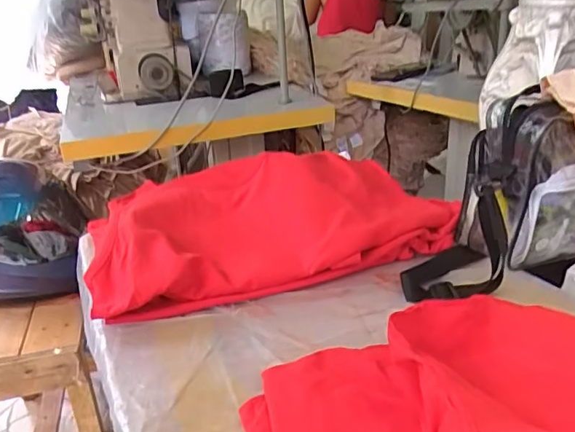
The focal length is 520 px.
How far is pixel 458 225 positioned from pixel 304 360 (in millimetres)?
321

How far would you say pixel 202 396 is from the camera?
459mm

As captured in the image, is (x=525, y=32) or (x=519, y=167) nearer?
(x=519, y=167)

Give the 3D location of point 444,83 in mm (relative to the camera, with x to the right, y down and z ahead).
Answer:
(390, -329, 1315)

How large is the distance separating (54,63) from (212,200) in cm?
98.8

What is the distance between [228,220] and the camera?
2.367 ft

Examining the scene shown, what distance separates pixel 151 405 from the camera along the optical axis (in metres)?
0.45

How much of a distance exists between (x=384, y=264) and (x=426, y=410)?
0.34 m

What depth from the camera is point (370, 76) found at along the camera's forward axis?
136.6cm

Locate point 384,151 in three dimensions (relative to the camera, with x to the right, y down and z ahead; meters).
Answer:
(0.280, -0.185, 1.514)

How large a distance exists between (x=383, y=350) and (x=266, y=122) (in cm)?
59.3

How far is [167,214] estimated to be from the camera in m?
0.71

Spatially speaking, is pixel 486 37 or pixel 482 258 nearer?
pixel 482 258

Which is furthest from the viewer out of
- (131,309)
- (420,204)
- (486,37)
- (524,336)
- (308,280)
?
(486,37)

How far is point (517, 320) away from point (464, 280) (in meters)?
0.16

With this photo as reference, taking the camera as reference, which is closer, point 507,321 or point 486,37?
point 507,321

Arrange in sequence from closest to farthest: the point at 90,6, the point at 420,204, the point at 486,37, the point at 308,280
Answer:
the point at 308,280 < the point at 420,204 < the point at 90,6 < the point at 486,37

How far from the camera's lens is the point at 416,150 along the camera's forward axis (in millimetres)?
1588

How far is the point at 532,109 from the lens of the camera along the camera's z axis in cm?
58.5

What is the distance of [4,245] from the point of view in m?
0.93

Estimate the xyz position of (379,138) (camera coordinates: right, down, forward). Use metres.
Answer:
(0.255, -0.216, 1.454)

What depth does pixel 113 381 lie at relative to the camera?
0.48 metres

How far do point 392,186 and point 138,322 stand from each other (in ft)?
1.39
